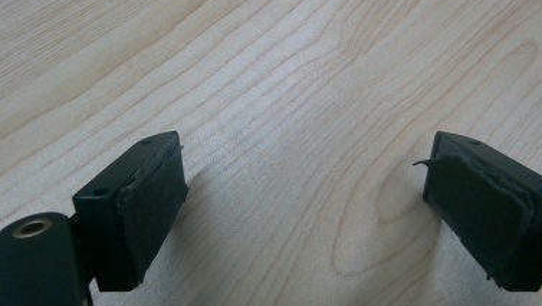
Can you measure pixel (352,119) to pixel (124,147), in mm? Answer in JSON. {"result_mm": 82}
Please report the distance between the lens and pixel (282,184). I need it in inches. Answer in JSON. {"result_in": 4.1}
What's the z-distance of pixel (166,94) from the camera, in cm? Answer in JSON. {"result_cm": 11.9}
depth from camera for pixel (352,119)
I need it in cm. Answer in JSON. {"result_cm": 11.3}
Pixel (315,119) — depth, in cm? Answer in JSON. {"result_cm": 11.3}
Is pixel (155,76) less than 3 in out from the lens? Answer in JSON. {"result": false}
